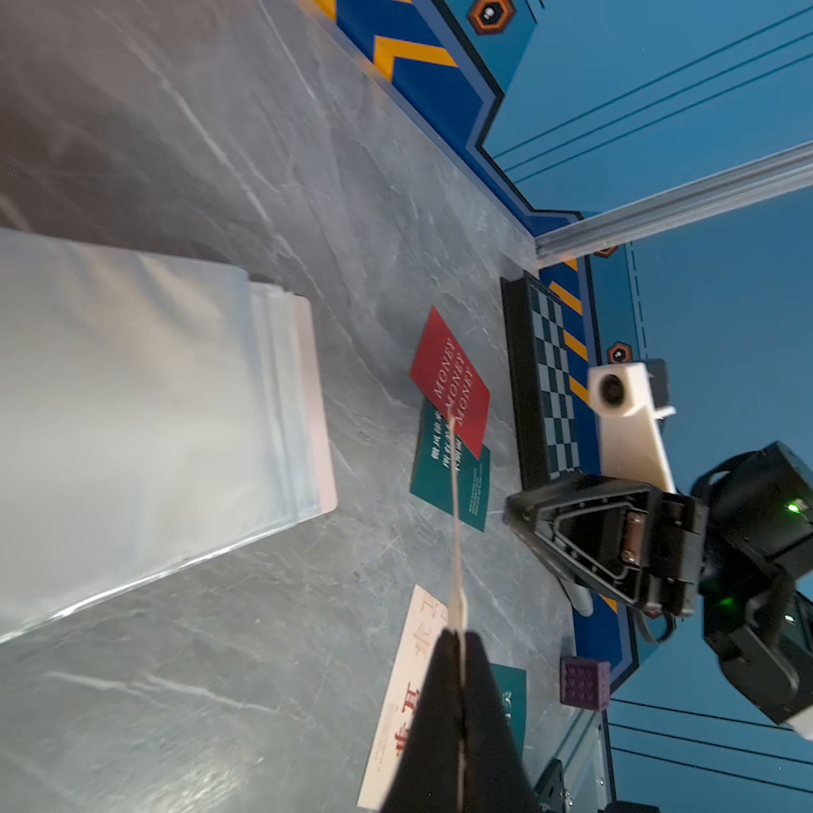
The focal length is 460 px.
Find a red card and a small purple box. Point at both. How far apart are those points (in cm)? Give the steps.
Red card: at (446, 377), depth ~ 47.8 cm
Small purple box: at (586, 675), depth ~ 62.7 cm
Difference across the image ~ 42.3 cm
Depth difference = 62.7 - 47.8 = 14.9 cm
Straight-line distance = sqrt(difference across the image**2 + depth difference**2) = sqrt(42.3**2 + 14.9**2) = 44.8 cm
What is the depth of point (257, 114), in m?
0.314
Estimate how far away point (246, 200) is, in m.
0.297
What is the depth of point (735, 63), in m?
0.520
